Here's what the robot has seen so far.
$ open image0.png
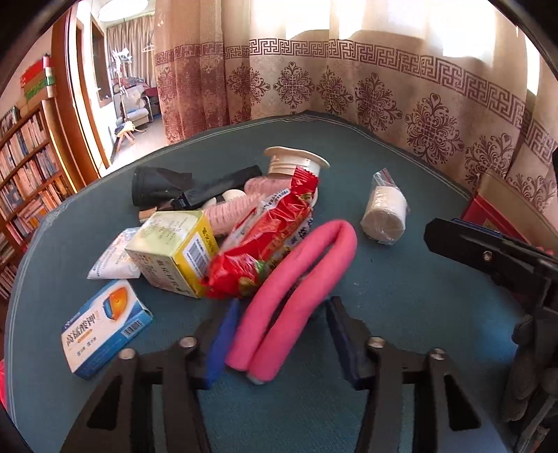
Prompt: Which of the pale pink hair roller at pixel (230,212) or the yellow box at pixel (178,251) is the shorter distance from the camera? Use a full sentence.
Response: Between the pale pink hair roller at pixel (230,212) and the yellow box at pixel (178,251), the one closer to the camera is the yellow box.

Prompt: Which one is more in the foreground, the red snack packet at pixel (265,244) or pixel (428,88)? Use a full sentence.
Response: For the red snack packet at pixel (265,244) versus pixel (428,88), closer to the camera is the red snack packet at pixel (265,244).

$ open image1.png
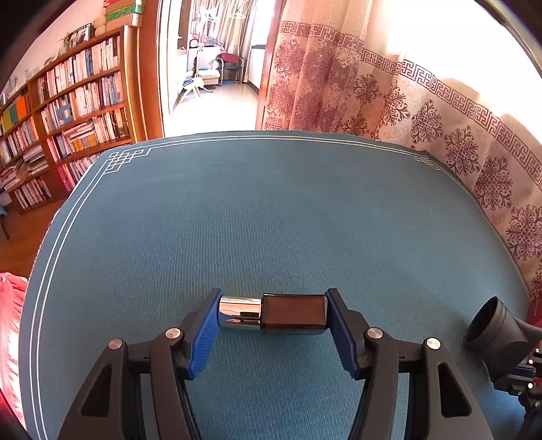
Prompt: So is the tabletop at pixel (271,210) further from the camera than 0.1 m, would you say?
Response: Yep.

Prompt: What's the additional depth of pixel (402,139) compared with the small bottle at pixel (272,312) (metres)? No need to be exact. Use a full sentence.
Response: Seen from the camera, pixel (402,139) lies further off than the small bottle at pixel (272,312) by about 0.33 m.

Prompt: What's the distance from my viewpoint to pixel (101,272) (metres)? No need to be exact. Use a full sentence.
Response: Pixel (101,272) is at a depth of 0.13 m.

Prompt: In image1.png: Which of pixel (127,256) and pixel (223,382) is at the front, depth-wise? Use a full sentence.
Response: Of the two, pixel (127,256) and pixel (223,382), the one nearest the camera is pixel (223,382).

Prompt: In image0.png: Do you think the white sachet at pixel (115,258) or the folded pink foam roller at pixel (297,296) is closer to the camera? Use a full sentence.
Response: Between the white sachet at pixel (115,258) and the folded pink foam roller at pixel (297,296), the one that comes first in depth is the folded pink foam roller.

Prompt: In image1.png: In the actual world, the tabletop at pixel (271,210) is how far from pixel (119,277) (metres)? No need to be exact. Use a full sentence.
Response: A straight line from the tabletop at pixel (271,210) to pixel (119,277) would be 0.15 m long.

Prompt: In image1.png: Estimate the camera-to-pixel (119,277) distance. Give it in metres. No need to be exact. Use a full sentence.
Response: In camera coordinates, pixel (119,277) has a depth of 0.13 m.

